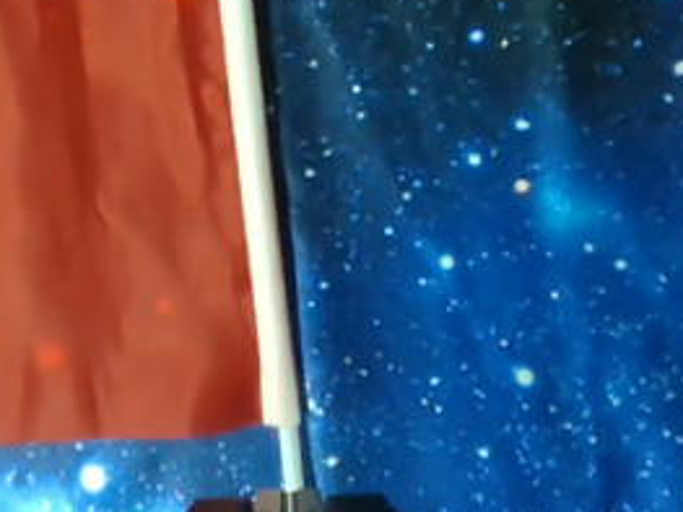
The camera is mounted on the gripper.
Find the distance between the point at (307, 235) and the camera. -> roughly 0.333 metres
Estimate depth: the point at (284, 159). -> roughly 0.330 metres
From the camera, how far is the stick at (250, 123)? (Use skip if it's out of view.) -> roughly 0.328 metres
